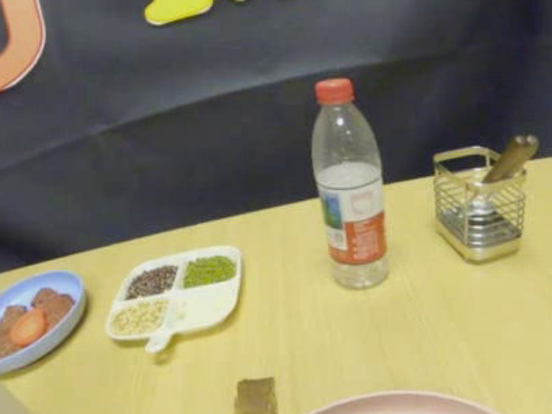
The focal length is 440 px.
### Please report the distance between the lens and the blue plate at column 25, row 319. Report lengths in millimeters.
Roughly 467 mm.

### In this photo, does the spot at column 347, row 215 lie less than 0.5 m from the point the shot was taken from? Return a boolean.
true

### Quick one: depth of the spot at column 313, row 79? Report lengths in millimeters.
Its depth is about 736 mm.

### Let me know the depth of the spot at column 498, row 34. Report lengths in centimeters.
I'd say 70.1 cm.

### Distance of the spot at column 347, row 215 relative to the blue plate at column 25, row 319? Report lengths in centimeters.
It's about 41.4 cm.

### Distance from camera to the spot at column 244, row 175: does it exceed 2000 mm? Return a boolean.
false

